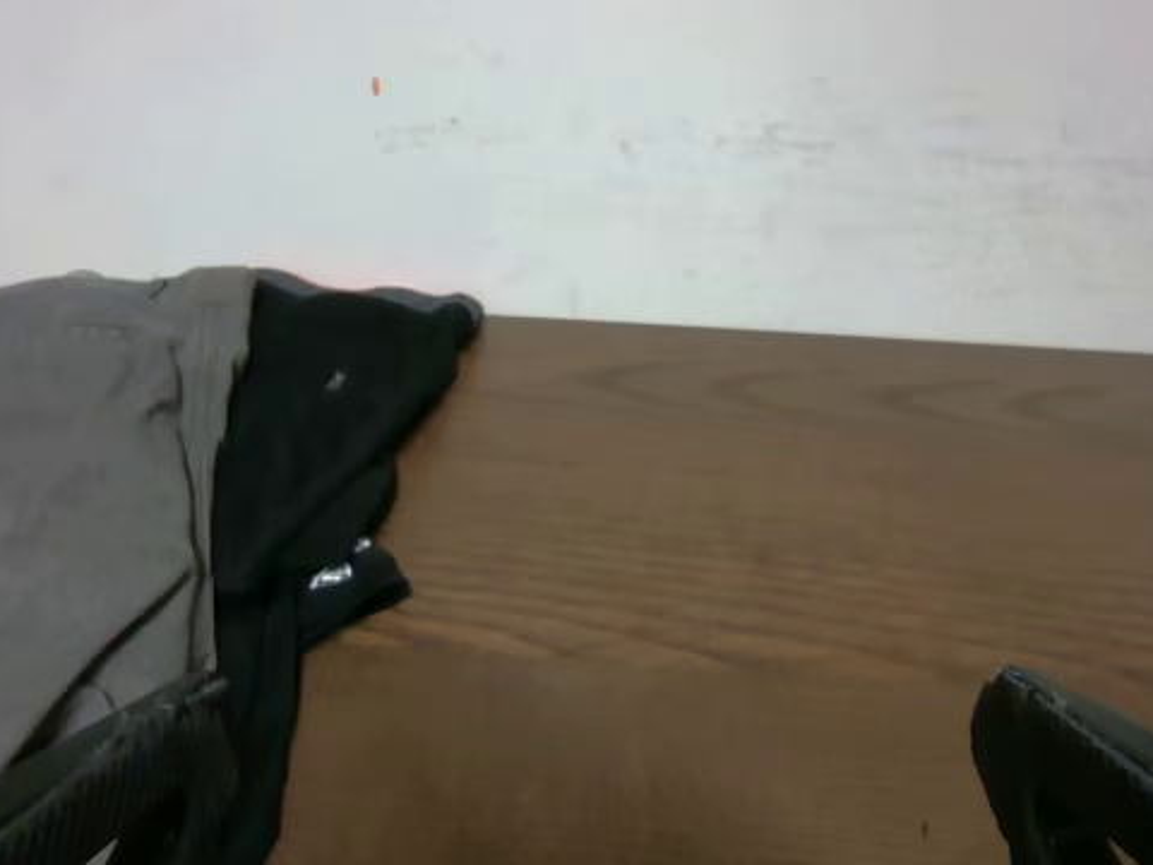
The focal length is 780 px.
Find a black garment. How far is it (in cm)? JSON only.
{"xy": [351, 352], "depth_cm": 49.0}
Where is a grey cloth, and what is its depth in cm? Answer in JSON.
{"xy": [32, 395], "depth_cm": 38.4}
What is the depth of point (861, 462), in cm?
45.8
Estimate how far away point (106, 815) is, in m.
0.070
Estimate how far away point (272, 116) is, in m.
0.546
